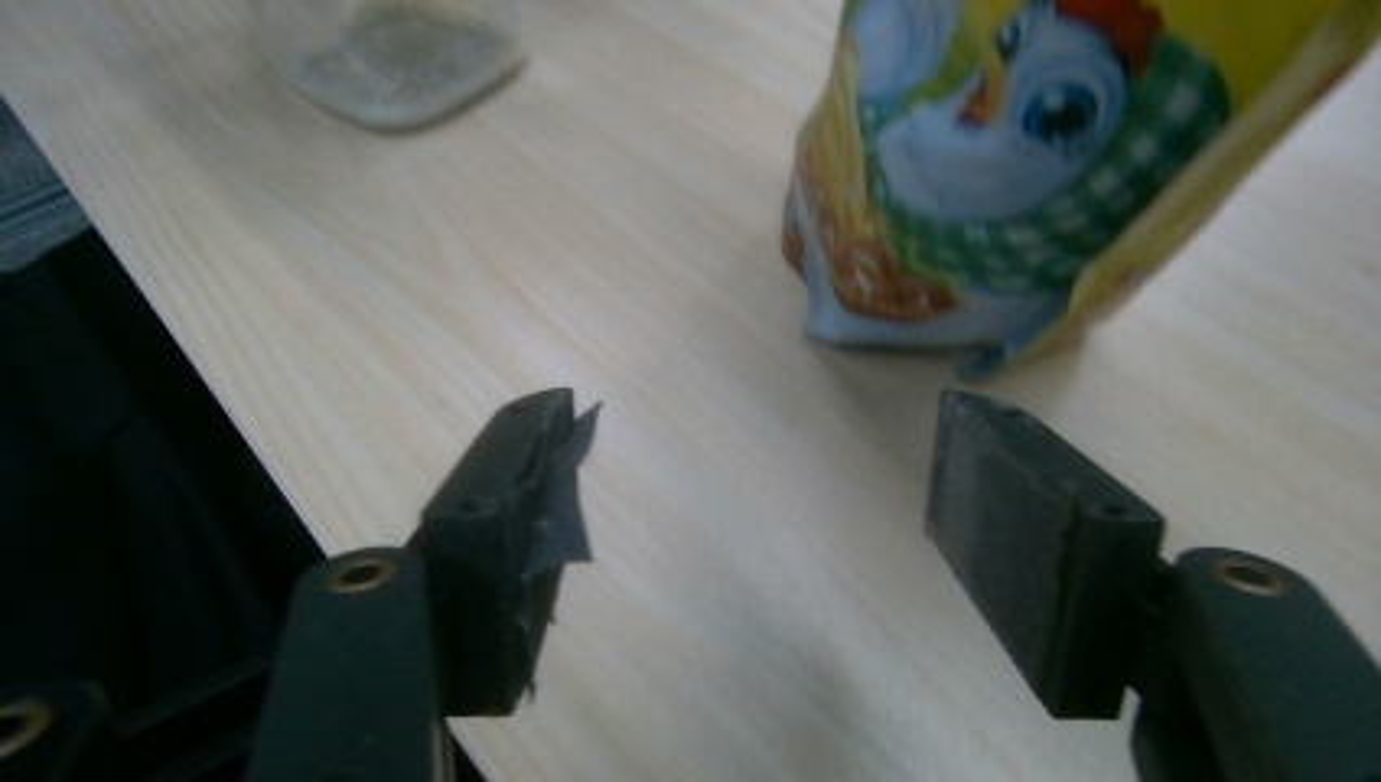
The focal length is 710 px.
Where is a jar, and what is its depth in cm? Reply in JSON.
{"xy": [389, 60], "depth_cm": 24.4}
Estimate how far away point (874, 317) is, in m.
0.161
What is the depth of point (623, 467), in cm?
16.2
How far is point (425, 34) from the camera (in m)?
0.253
